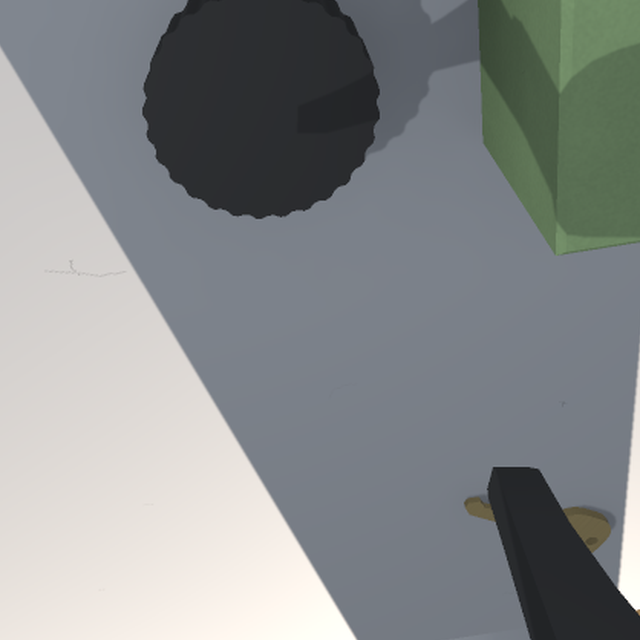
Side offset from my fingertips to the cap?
Right 10 millimeters.
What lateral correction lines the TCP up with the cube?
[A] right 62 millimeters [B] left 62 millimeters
[A] right 62 millimeters
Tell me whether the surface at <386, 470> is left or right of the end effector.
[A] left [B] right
[B] right
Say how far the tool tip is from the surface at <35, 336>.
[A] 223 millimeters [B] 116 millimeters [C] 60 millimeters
[B] 116 millimeters
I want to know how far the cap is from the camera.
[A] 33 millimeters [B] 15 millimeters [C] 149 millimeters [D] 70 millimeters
[C] 149 millimeters
